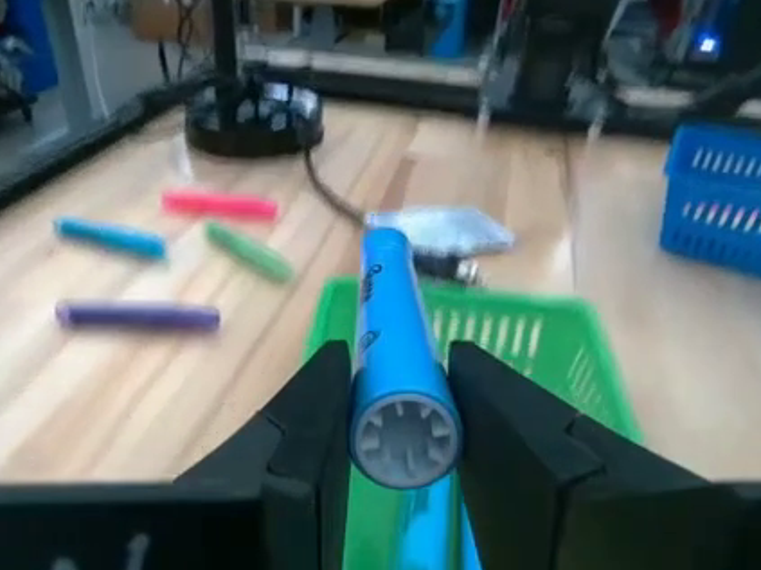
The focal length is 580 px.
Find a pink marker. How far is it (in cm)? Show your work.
Location: (188, 202)
Edge pixels: (162, 199), (278, 211)
Size in pixels = √((278 − 162)² + (211 − 199)²) = 117 px
Real size ≈ 8.5 cm
Depth = focal length × real size ÷ size in pixels = 580 × 8.5 ÷ 117 = 42.1 cm
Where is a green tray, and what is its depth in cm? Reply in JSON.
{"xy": [538, 331], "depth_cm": 24.6}
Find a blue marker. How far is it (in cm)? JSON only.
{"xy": [116, 238], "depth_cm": 36.8}
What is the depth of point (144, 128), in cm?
54.6
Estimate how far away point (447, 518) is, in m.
0.201
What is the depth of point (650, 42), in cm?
326.2
